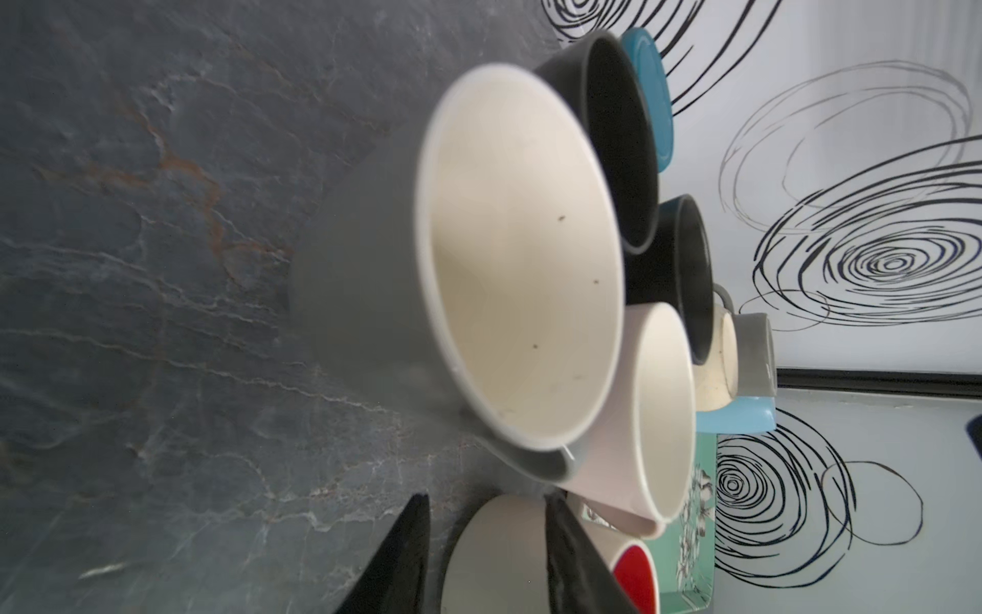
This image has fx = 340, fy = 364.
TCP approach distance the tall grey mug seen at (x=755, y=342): 8.1 inches
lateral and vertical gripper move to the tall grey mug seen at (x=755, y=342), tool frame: 9.8 inches to the right, 3.0 inches down
